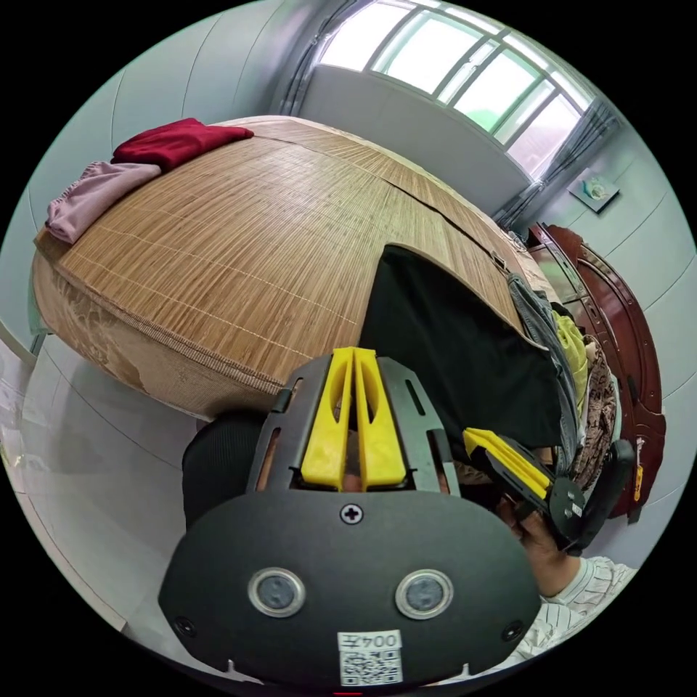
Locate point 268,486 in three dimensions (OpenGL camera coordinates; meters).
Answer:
(-0.026, -0.043, -0.056)

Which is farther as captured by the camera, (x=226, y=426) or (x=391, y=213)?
(x=391, y=213)

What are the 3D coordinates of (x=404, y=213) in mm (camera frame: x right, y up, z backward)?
(184, 473, -579)

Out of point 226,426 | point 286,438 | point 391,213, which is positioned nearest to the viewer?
point 286,438

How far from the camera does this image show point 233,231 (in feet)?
0.931

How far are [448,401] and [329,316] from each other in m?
0.233

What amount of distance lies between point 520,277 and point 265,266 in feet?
3.311

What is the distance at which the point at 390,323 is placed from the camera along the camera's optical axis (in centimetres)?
31.8

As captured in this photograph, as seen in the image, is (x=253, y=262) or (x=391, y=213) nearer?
(x=253, y=262)

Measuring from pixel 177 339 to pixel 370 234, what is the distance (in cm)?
43.6

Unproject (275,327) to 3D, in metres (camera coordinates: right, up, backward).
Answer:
(-0.094, 0.034, -0.248)

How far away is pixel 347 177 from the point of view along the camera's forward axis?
0.551 m

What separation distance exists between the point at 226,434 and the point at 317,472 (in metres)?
0.185

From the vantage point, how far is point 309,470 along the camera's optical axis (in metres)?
0.062

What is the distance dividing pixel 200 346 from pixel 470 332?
47.2cm

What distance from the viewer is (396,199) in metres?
0.612

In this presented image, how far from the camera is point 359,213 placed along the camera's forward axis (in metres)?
0.457

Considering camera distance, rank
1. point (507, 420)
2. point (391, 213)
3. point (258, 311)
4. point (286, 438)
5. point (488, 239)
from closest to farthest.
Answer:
point (286, 438)
point (258, 311)
point (507, 420)
point (391, 213)
point (488, 239)

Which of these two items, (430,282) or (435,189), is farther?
(435,189)

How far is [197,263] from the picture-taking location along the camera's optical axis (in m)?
0.235

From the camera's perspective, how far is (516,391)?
392 mm

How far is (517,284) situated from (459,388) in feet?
2.388

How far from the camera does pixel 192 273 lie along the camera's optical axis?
227mm
